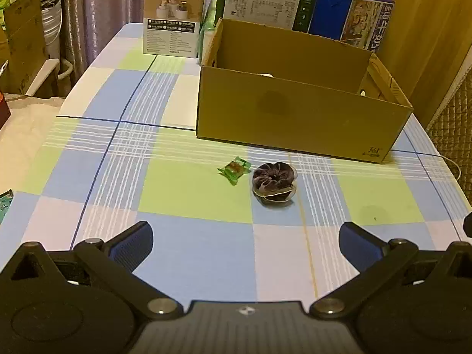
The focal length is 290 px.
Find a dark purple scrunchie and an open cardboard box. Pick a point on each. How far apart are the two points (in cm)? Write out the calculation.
Dark purple scrunchie: pixel (273, 179), depth ≈ 38.6 cm
Open cardboard box: pixel (300, 119), depth ≈ 42.3 cm
Difference in the image plane ≈ 9.8 cm
Depth difference = 42.3 - 38.6 = 3.7 cm
Distance = √(difference in the image plane² + depth difference²) = √(9.8² + 3.7²) = 10.5 cm
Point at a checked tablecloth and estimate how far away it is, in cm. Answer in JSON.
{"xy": [193, 195], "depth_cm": 37.7}
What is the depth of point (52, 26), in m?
1.14
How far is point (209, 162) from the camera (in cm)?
42.5
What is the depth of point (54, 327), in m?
0.04
